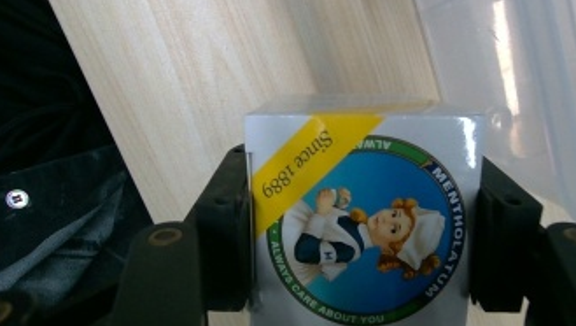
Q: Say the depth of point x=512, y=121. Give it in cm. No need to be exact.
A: The camera is 20 centimeters from point x=512, y=121.
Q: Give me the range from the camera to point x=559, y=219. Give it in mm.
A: It's about 209 millimeters away.
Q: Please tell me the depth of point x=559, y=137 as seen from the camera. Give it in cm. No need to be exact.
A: Maybe 20 centimeters.
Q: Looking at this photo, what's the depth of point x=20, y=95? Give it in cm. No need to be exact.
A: 24 centimeters, roughly.
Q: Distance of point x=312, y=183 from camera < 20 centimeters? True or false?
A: true
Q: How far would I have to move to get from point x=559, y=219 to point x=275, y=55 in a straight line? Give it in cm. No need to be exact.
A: I get 19 centimeters.
